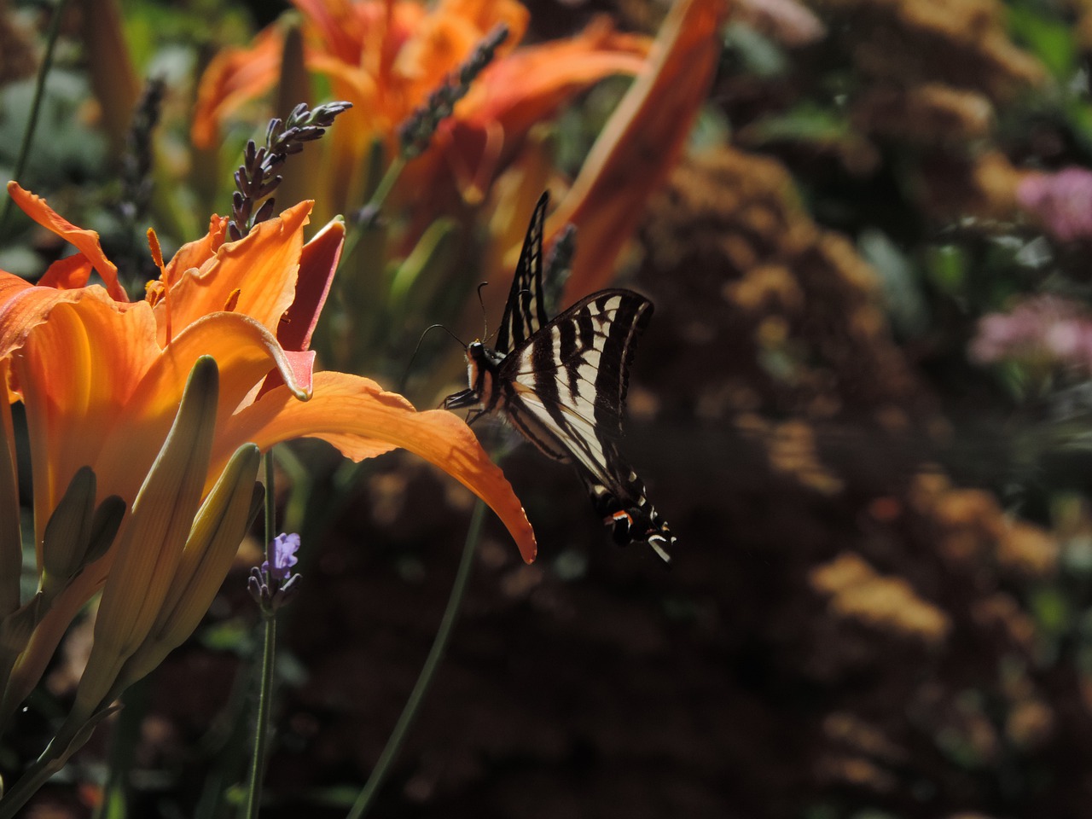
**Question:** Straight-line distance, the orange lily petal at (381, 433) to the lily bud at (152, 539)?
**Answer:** That's roughly 1.5 inches.

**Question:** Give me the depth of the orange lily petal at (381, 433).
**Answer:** 10.2 inches, roughly.

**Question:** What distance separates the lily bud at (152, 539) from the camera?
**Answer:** That's 10.1 inches.

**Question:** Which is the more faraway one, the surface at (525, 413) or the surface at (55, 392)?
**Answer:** I think the surface at (525, 413).

